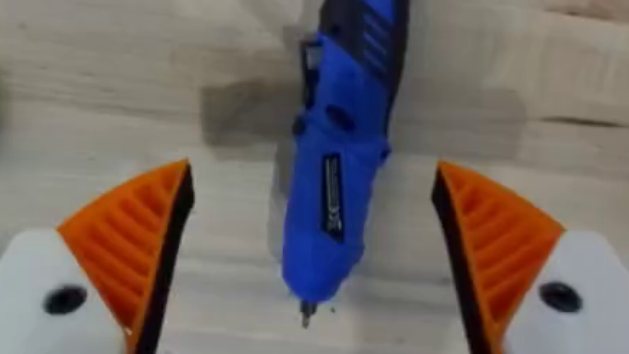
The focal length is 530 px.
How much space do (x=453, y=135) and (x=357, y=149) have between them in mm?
74

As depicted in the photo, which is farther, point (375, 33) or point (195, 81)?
point (195, 81)

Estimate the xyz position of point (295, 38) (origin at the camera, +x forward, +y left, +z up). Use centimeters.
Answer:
(29.1, 1.1, 7.7)

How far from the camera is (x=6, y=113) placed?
0.298 metres

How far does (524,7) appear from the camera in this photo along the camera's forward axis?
0.291 metres

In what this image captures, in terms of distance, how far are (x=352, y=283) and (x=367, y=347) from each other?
0.174 feet

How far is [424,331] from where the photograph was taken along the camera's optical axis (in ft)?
1.207

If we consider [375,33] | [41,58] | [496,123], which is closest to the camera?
[375,33]

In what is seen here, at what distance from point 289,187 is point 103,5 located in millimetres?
147

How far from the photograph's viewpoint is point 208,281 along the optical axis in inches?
13.59

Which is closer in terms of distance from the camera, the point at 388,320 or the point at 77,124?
the point at 77,124

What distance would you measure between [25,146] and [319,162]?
176mm

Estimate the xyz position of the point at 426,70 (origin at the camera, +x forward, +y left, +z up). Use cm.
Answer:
(30.1, -6.4, 6.1)

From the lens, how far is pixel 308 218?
0.941 ft

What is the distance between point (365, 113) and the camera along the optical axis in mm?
269

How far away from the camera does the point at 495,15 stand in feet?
0.956

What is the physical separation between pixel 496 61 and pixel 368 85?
87mm

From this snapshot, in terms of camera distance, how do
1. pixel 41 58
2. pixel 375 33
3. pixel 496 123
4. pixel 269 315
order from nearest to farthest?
pixel 375 33, pixel 41 58, pixel 496 123, pixel 269 315

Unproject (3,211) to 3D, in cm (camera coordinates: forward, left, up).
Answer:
(32.0, 19.1, -2.1)

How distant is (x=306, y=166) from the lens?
10.98 inches

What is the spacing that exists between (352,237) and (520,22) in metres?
0.151

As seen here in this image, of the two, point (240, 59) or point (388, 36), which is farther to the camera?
point (240, 59)

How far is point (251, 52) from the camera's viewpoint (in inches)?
11.50
